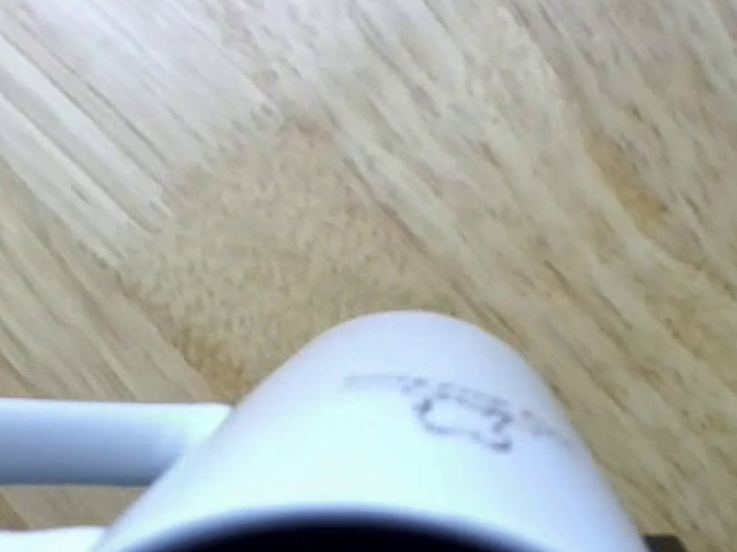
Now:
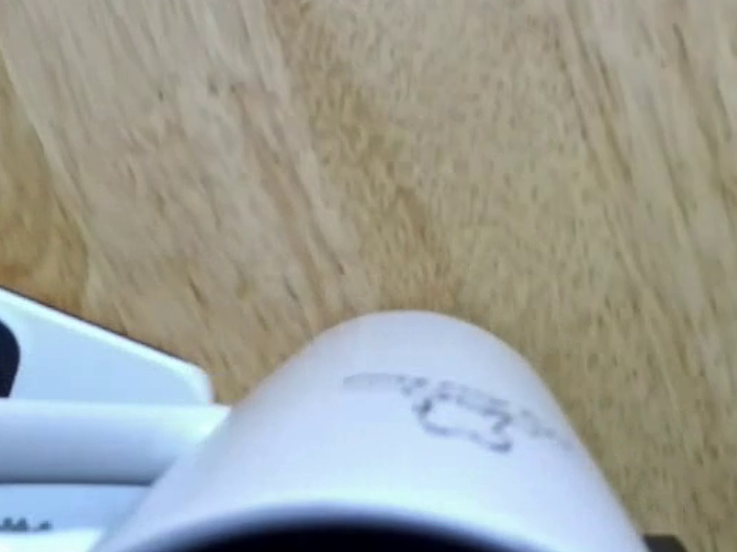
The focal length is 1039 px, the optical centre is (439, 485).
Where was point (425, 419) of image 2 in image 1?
moved
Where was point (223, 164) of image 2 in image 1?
hidden
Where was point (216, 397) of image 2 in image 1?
out of view
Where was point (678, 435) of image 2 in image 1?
out of view
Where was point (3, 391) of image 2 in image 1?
out of view
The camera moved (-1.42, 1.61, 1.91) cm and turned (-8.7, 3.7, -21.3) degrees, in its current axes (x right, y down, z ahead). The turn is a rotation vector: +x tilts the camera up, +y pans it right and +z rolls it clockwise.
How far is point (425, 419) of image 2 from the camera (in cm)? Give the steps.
In image 1: it moved, so can't triangulate
Estimated depth ~ 12.1 cm
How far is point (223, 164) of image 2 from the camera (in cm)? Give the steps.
In image 1: hidden, so can't triangulate
Estimated depth ~ 20.9 cm
